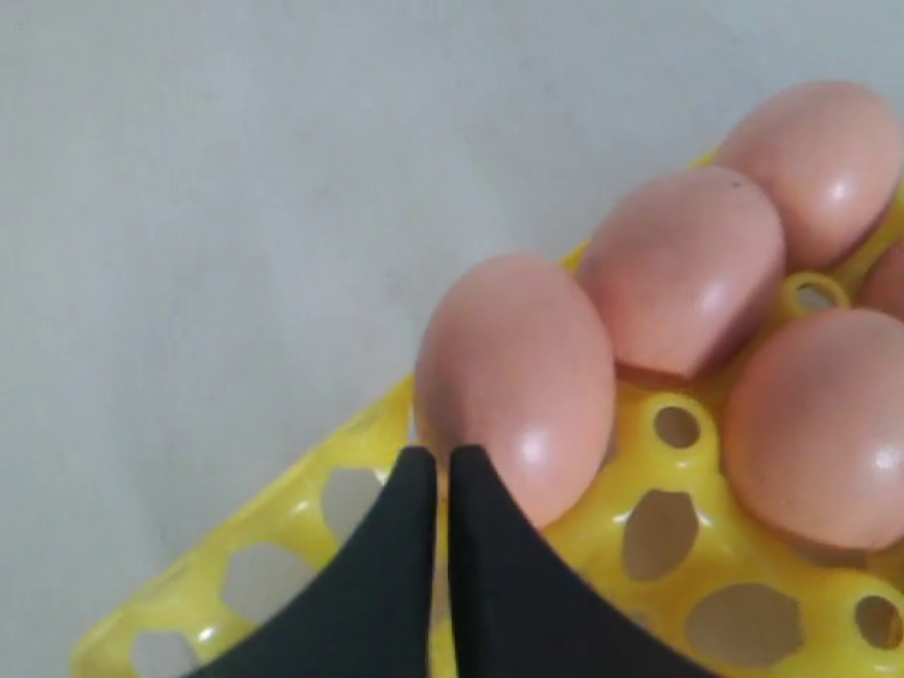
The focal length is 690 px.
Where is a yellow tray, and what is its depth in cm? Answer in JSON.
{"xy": [660, 537], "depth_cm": 15.0}
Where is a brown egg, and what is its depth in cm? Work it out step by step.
Pixel: (821, 147)
Edges: (774, 96), (869, 230)
Apparent size = √((869 - 774)² + (230 - 96)²) = 164 px
Actual size ≈ 4.1 cm
Distance = focal length × actual size / apparent size = 690 × 4.1 / 164 = 17.2 cm
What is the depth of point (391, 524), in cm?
8.9
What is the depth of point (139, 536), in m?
0.192
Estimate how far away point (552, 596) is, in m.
0.074
